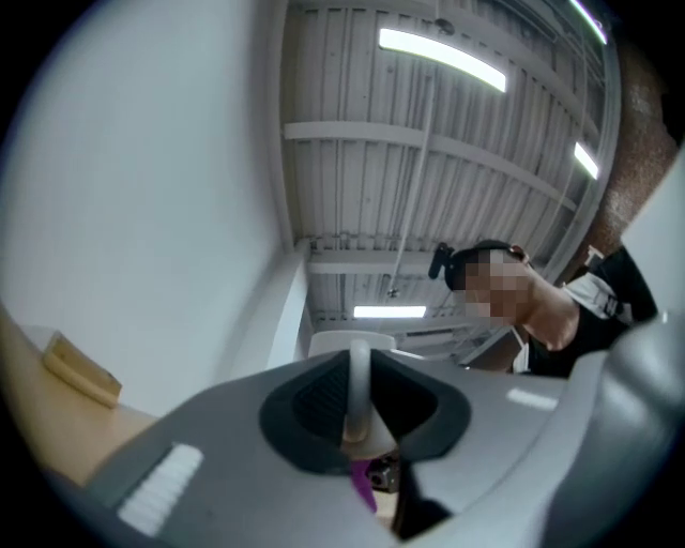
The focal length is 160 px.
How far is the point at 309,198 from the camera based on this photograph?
1.825 metres

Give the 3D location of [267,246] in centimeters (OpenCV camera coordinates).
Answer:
(-79.0, -23.7, 140.7)

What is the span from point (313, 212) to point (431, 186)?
4.988ft

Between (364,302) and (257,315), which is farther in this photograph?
(364,302)

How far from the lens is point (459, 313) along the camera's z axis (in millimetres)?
3566

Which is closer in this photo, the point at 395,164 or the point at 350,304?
the point at 395,164

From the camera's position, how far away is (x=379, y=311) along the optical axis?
2322mm

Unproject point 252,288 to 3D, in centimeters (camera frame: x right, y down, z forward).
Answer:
(-79.1, 13.3, 116.8)

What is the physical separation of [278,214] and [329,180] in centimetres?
69.2

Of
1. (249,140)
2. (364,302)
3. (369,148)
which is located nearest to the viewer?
(249,140)

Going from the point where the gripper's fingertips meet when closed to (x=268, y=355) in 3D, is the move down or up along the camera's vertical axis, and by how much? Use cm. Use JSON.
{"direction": "down", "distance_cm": 51.2}

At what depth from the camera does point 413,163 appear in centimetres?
156.8

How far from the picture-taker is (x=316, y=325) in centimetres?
342.2

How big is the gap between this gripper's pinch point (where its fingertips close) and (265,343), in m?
1.176

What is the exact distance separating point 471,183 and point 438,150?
828mm

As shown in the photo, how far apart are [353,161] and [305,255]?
124.8 cm

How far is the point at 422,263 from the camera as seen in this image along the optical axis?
2185 millimetres

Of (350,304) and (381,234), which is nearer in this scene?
(381,234)

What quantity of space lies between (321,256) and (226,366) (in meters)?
1.677

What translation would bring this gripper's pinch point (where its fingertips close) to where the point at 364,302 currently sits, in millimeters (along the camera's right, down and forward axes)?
(255, 546, 3009)

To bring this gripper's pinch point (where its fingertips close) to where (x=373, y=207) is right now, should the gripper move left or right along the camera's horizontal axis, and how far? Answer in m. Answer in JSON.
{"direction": "right", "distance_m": 0.265}

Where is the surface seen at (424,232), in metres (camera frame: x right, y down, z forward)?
(1.051, -0.562, 2.167)

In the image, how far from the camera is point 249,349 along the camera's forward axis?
3.138 ft

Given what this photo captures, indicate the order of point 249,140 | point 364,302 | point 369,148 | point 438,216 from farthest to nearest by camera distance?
point 364,302
point 438,216
point 369,148
point 249,140

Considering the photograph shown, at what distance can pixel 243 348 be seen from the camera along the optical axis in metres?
0.954

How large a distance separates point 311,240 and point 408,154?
1.609m

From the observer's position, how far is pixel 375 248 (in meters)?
2.322
